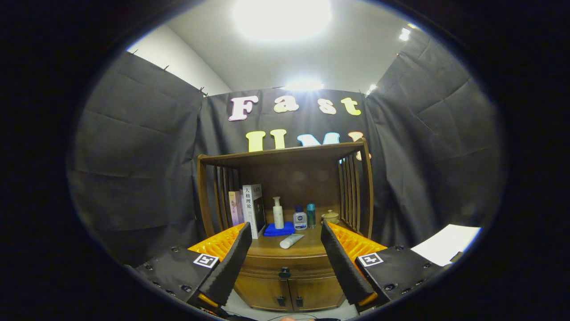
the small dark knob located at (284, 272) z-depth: 0.36 m
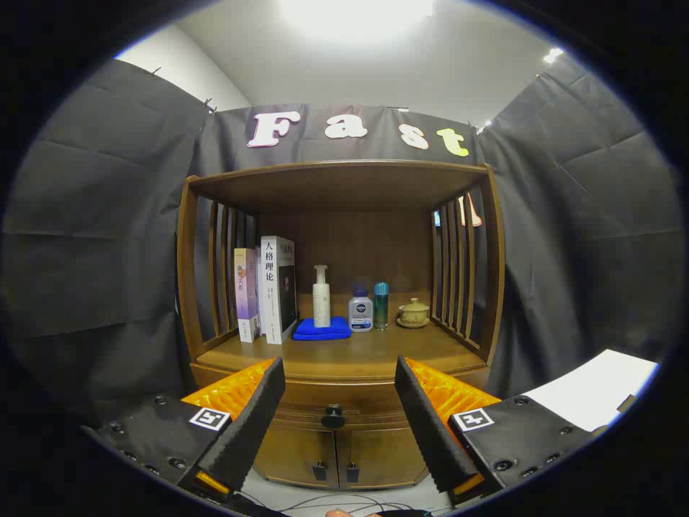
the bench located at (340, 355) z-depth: 0.41 m
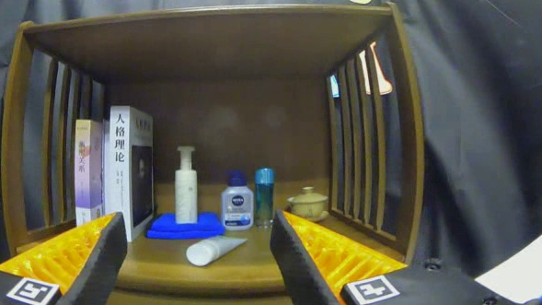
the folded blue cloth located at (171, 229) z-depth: 0.49 m
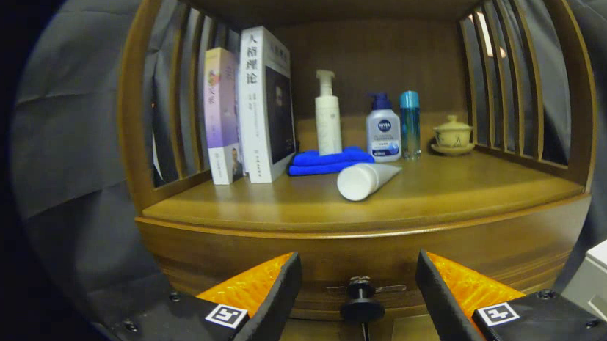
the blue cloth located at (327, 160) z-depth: 0.37 m
